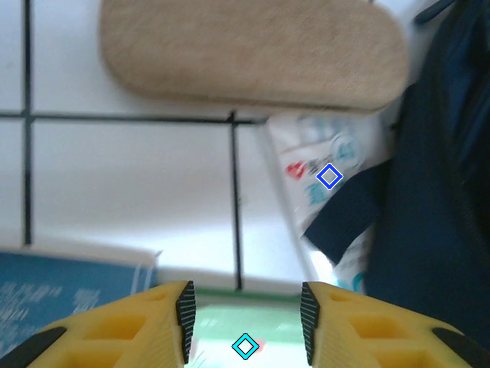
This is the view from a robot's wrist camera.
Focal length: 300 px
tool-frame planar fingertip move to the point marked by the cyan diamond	0.1 centimetres to the left / 6.2 centimetres down
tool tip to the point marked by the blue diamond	10.2 centimetres
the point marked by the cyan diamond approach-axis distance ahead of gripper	2.7 centimetres
